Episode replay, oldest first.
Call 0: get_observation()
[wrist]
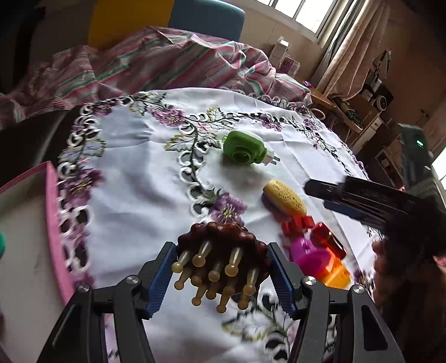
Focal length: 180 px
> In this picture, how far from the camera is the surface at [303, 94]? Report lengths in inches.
21.1
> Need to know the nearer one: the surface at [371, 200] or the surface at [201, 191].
surface at [371, 200]
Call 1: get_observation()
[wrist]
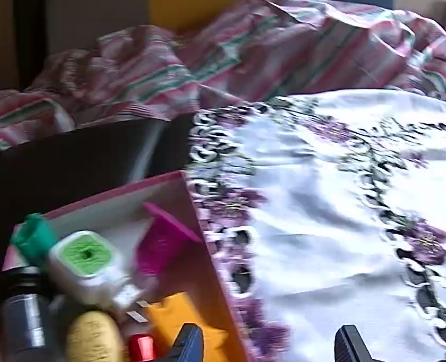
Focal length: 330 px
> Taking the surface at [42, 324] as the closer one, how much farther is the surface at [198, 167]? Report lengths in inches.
7.1
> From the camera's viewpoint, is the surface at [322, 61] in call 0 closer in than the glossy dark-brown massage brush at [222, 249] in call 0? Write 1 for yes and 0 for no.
0
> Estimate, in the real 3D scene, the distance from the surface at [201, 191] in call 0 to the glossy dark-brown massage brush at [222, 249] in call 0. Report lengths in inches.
5.1
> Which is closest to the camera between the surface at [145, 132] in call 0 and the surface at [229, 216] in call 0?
surface at [229, 216] in call 0
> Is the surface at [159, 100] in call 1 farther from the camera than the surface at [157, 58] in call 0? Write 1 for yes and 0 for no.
1
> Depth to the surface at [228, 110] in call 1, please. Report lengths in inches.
19.2
